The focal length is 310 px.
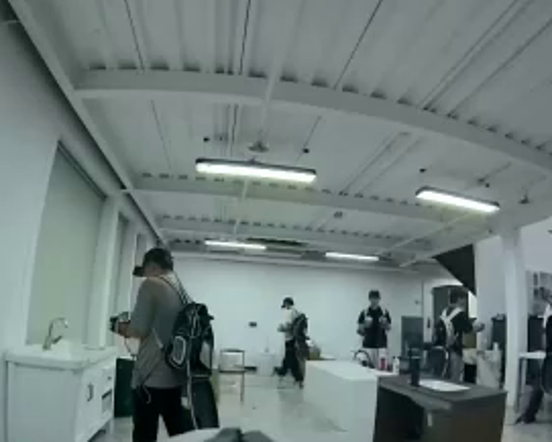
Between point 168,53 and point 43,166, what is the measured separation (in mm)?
1306

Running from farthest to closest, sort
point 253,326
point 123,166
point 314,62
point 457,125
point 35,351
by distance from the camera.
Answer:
point 253,326 → point 123,166 → point 457,125 → point 314,62 → point 35,351

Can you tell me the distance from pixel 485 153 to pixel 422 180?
90.0cm

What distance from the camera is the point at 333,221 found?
5041 mm

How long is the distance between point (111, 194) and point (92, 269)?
3.421 feet

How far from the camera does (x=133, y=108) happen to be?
2688 millimetres

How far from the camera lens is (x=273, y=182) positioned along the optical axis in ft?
14.195

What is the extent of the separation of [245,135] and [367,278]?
3.384 metres

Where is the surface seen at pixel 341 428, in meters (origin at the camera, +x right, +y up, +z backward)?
(0.802, -2.284, -2.974)

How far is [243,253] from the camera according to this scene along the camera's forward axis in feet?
16.366

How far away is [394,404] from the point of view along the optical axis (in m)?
2.140

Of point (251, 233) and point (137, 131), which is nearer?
point (137, 131)

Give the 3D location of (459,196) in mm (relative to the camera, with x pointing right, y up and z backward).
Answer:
(2205, 348, -3580)

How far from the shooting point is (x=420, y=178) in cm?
393.9

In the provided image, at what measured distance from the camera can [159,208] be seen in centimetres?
467.3

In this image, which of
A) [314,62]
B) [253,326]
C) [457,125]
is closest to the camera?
[314,62]

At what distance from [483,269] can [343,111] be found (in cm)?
420.0

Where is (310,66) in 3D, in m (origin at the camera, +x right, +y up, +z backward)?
(0.276, 1.173, -2.311)

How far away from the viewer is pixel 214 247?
495.5 cm

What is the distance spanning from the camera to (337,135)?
318.2 cm

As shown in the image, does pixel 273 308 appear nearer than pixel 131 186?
No

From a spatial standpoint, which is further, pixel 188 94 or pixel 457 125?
pixel 457 125

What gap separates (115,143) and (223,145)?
120.2cm
